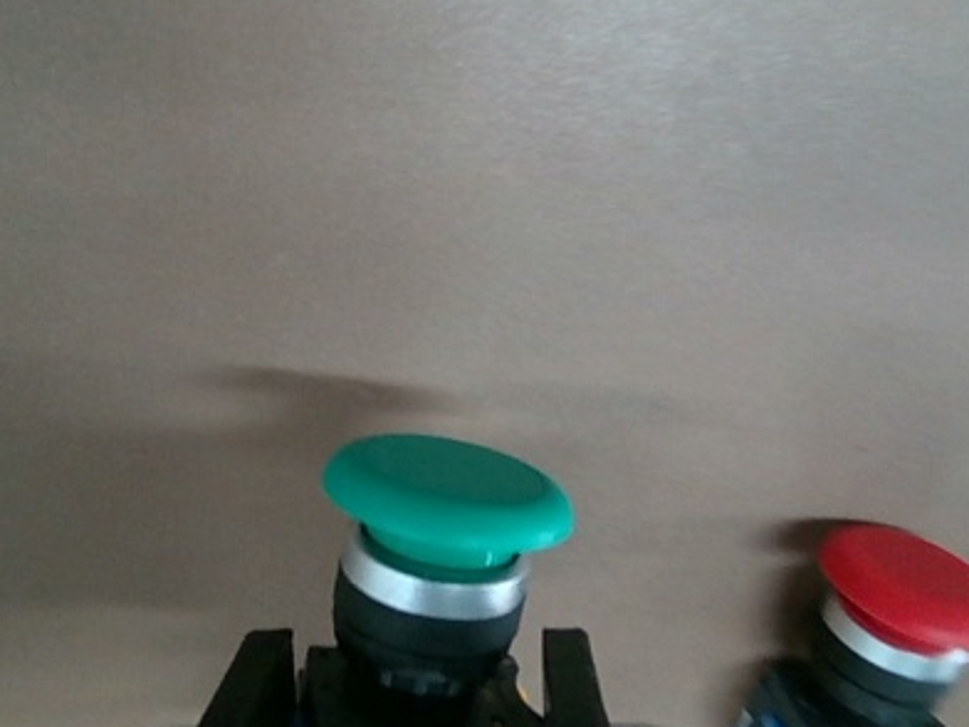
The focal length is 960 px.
Roughly how far is the green-capped button @ <453, 505> from the red-capped button @ <903, 587> in the actual scene?
Answer:
11.0 cm.
Check the length of the green-capped button @ <453, 505>.
Answer:
3.5 cm.
Which is the closer of the two, the green-capped button @ <453, 505> or the red-capped button @ <903, 587>?
Answer:
The green-capped button.
